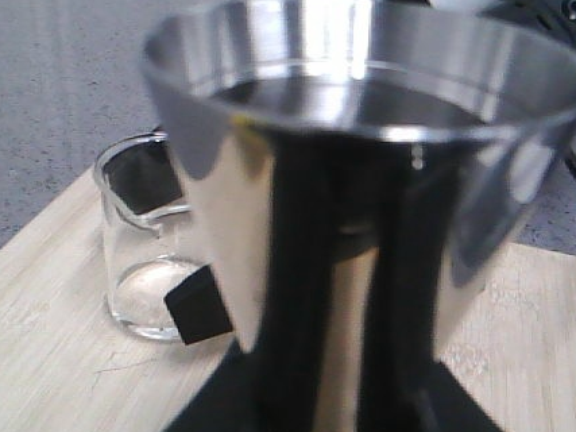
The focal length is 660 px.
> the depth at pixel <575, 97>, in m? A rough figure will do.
It's roughly 0.10 metres from the lens.
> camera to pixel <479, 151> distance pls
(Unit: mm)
Its depth is about 66 millimetres.
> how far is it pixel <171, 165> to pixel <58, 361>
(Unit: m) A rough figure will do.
Looks like 0.08 metres.
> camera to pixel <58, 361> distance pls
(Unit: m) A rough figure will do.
0.24 metres, roughly.
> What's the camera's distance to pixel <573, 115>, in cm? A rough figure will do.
It's 9 centimetres away.
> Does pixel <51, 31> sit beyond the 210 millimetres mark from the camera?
yes
